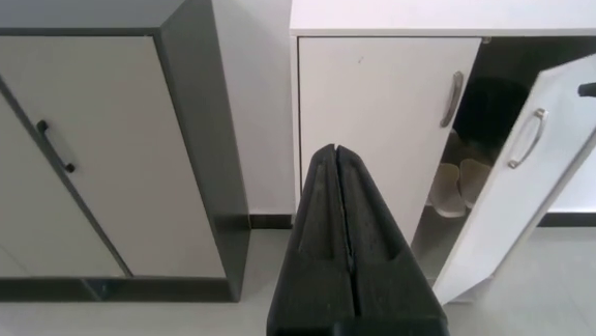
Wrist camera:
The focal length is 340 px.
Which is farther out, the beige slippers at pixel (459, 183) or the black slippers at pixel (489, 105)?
beige slippers
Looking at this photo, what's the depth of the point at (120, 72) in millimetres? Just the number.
521
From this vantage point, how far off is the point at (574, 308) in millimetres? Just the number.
1004
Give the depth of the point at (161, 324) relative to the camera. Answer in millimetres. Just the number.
1010
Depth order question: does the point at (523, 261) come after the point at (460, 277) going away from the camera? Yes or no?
Yes
